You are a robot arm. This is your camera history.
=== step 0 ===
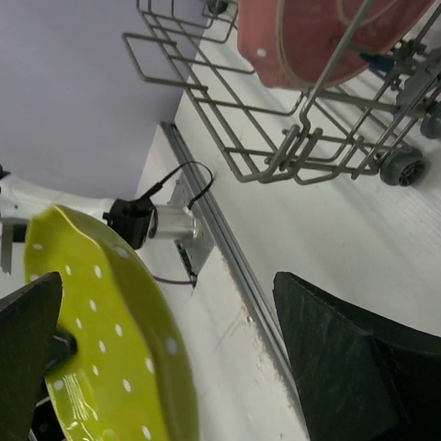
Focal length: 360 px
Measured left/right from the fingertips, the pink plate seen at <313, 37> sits 9.4 centimeters to the right.
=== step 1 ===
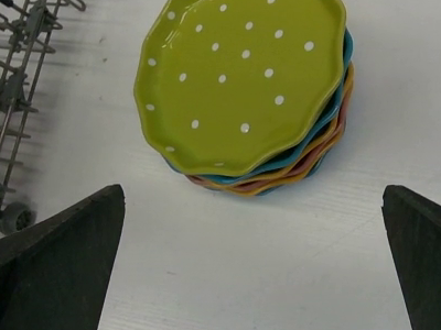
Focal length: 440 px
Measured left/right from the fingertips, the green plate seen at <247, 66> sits 0.4 centimeters to the left.
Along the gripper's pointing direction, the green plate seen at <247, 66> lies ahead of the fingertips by 19.6 centimeters.
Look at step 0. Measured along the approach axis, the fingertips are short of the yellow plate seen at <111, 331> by 2.3 centimeters.
